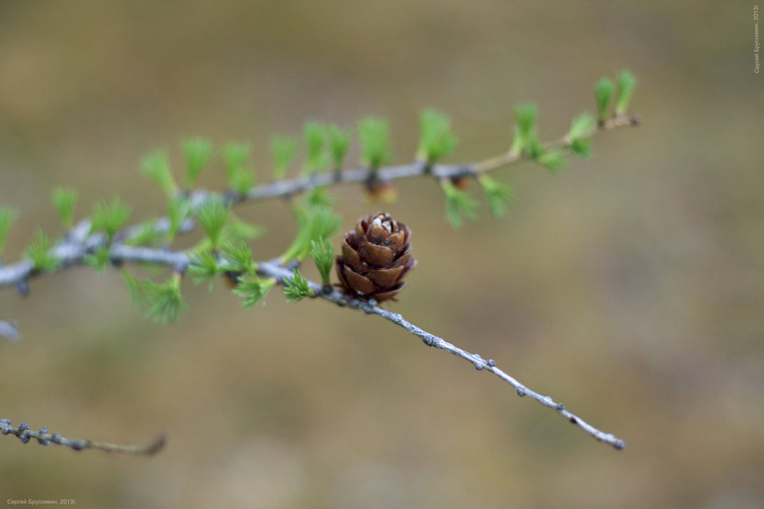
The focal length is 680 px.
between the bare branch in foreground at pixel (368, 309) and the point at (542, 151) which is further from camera The point at (542, 151)
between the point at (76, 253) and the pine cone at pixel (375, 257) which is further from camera The point at (76, 253)
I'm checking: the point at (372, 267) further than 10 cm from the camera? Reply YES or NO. YES
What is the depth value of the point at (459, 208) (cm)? 26.1 cm
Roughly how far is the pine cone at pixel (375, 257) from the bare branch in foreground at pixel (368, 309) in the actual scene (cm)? 1.4 cm
